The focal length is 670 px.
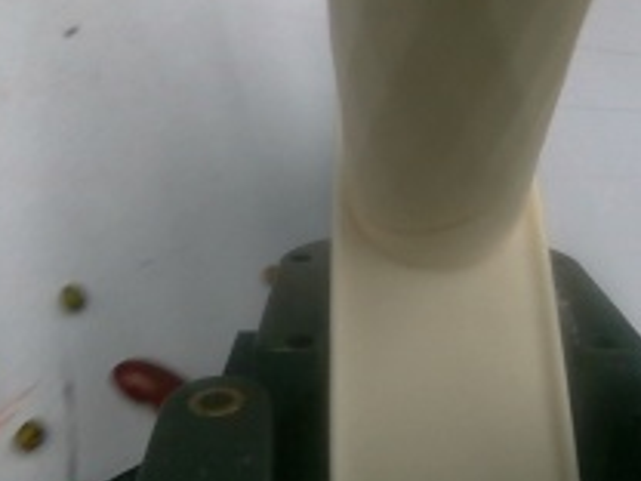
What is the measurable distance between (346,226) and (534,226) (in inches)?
1.01

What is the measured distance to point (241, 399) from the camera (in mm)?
73

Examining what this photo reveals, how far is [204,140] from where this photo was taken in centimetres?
16.9

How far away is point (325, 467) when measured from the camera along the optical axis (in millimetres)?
76

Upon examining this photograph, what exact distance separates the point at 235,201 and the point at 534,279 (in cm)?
9.4

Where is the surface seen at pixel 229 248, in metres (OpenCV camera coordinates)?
(-0.021, 0.002, 0.157)

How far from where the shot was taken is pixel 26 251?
139mm

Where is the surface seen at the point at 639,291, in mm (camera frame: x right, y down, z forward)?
(103, 16, 208)

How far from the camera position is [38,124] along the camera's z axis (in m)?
0.154

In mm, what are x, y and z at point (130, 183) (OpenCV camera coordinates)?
(-42, -13, 156)

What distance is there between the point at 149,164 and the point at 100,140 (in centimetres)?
1.2

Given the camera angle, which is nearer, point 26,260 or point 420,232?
point 420,232

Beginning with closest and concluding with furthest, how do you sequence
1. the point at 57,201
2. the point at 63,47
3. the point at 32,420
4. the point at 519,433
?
the point at 519,433, the point at 32,420, the point at 57,201, the point at 63,47

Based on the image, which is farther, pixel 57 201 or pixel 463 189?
pixel 57 201

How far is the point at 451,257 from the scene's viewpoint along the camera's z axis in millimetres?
86

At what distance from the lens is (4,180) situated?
14.4cm

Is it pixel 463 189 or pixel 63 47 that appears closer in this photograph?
pixel 463 189

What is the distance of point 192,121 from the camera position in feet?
0.559

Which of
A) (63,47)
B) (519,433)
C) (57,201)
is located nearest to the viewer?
(519,433)

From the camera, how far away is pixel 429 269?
8.6cm
